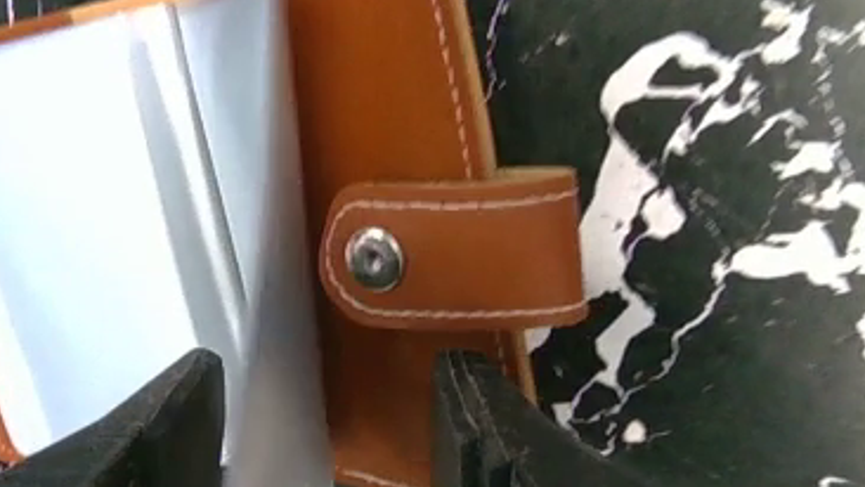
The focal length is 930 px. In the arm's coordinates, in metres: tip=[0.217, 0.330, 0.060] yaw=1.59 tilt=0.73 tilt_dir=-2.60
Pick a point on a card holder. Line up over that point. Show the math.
Card holder: pixel (438, 251)
Where the gripper would land: (359, 339)
Offset right in the picture ≈ 0.020 m
Offset up in the picture ≈ 0.023 m
Picture right, in the arm's axes = (cos(yaw), sin(yaw)) = (cos(1.59), sin(1.59)) = (-0.019, 1.000)
Picture up, in the arm's axes = (-sin(yaw), cos(yaw)) = (-1.000, -0.019)
Move = offset right × picture right + offset up × picture up = 0.020 × (-0.019, 1.000) + 0.023 × (-1.000, -0.019) = (-0.023, 0.020) m
New position = tip + move = (0.217, 0.330) + (-0.023, 0.020) = (0.194, 0.350) m
Distance to move = √((-0.023)² + 0.020²) = 0.030 m
Lined up before the move (within 0.02 m)? 0.030 ≥ 0.02, so no
